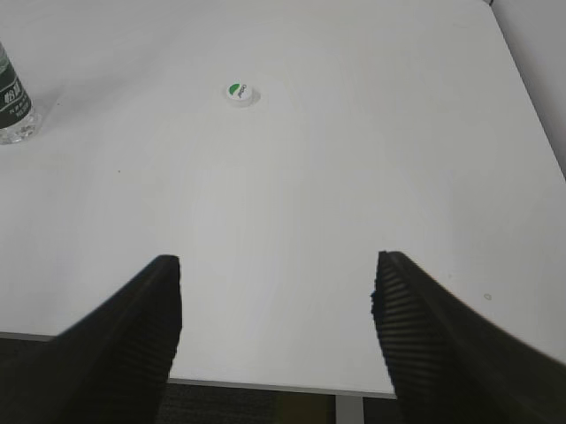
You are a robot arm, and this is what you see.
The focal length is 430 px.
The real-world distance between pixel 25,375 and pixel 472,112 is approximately 55 cm.
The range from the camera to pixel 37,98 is 49 cm.
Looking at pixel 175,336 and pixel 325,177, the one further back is pixel 325,177.
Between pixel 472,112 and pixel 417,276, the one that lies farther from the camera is pixel 472,112.
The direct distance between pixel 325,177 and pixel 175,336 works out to 35 cm.
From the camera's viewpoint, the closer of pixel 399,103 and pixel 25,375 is pixel 25,375.
